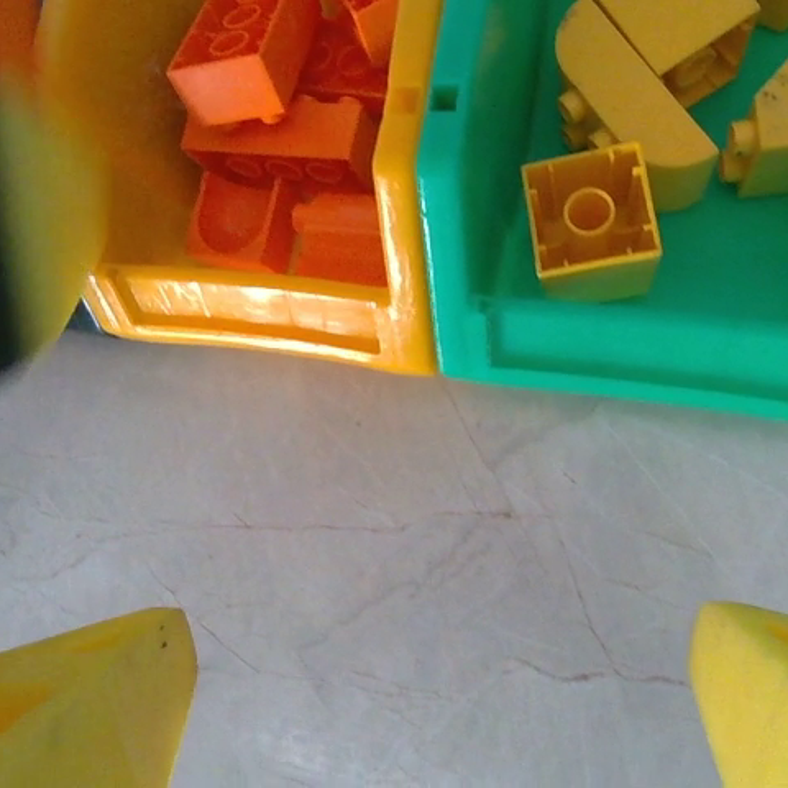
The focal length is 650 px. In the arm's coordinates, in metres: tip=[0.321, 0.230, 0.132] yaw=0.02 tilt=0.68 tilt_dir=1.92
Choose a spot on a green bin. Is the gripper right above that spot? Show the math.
Green bin: pixel (650, 353)
Where the gripper would land: (533, 569)
Offset right in the image ≈ 0.037 m
Offset up in the image ≈ 0.058 m
Image right, in the arm's axes = (cos(yaw), sin(yaw)) = (cos(0.02), sin(0.02)) = (1.000, 0.020)
Image up, in the arm's axes = (-sin(yaw), cos(yaw)) = (-0.020, 1.000)
Move = offset right · image right + offset up · image up = 0.037 · (1.000, 0.020) + 0.058 · (-0.020, 1.000) = (0.036, 0.059) m
Target = tip + move = (0.321, 0.230) + (0.036, 0.059) = (0.357, 0.289) m
Distance to move = √(0.036² + 0.059²) = 0.069 m
Lined up (within 0.02 m)? 0.069 ≥ 0.02, so no
